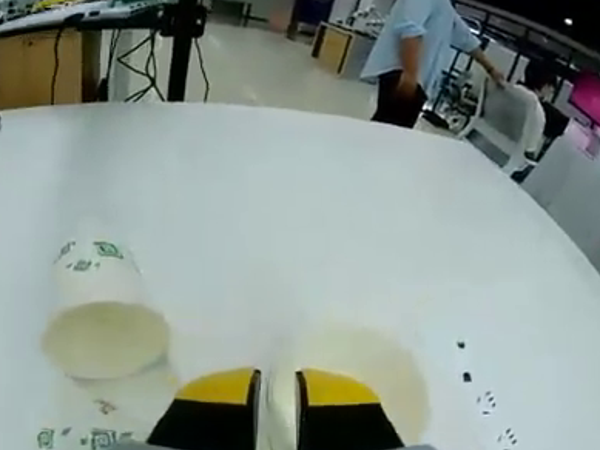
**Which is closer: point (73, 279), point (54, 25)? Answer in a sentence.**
Point (73, 279) is nearer.

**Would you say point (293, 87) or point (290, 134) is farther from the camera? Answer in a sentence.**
It would be point (293, 87).

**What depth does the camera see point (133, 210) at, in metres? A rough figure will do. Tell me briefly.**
Depth: 0.28 metres.

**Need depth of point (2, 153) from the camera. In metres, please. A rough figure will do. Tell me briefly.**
Maybe 0.27 metres.

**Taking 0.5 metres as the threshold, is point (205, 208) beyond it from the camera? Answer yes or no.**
No

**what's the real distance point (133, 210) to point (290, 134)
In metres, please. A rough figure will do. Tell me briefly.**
Estimated: 0.29 metres.

